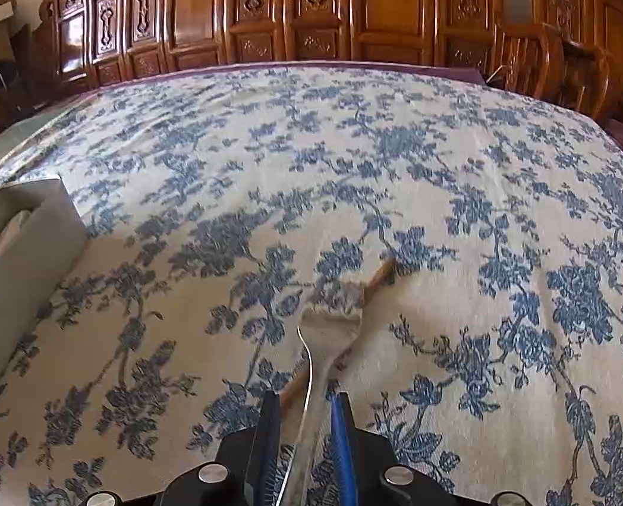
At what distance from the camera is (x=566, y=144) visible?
0.353 metres

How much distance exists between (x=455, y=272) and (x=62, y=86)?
1.981 metres

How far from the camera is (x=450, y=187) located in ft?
0.867

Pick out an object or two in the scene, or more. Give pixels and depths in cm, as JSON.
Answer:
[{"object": "metal tray", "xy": [10, 294], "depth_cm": 16.8}, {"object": "fork", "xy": [302, 449], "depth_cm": 12.8}]

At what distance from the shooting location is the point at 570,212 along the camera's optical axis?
24.1cm

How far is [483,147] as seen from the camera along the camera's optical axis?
322 mm

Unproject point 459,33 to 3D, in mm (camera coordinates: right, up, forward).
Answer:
(458, 714, 940)

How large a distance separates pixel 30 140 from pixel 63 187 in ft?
1.559

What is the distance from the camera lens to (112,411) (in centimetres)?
14.1

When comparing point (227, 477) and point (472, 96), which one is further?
point (472, 96)

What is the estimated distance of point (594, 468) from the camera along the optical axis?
10.5cm

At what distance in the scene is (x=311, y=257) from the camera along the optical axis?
21.1 centimetres

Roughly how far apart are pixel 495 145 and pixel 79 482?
41.7cm

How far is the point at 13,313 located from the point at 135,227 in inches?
4.28

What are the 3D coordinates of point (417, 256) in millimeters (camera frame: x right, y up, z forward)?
(61, -1, 207)

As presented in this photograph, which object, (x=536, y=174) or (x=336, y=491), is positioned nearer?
(x=336, y=491)

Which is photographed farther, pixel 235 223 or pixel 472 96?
pixel 472 96

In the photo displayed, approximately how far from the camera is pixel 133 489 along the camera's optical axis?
11.4 cm
